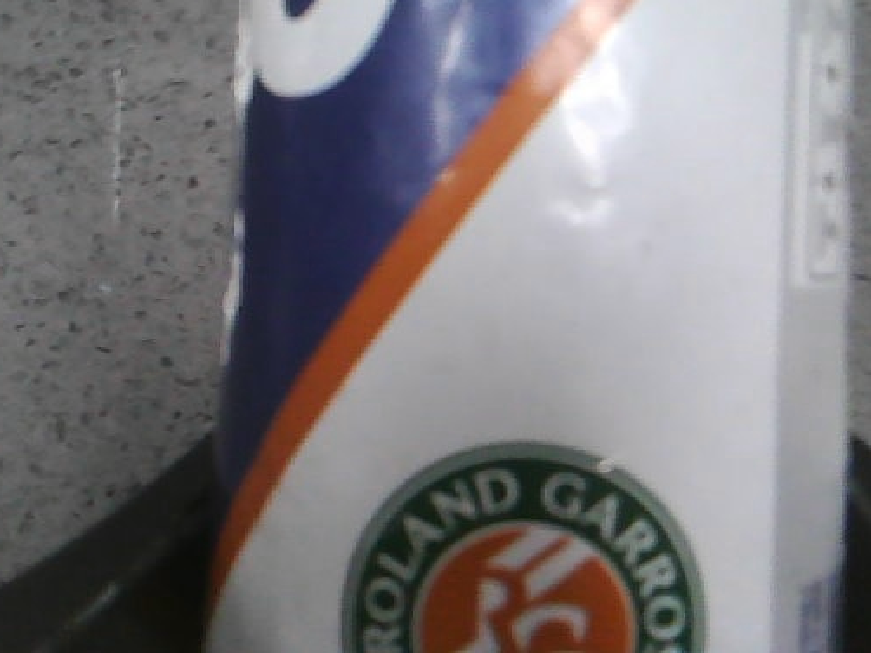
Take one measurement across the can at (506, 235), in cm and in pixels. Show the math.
Actual size ≈ 5.2 cm
Opposite edges: (237, 230), (848, 242)
Size in the image = √((848 - 237)² + (242 - 230)²) = 611 px
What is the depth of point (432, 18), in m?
0.06
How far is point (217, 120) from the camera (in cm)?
18.1
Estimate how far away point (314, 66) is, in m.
0.07
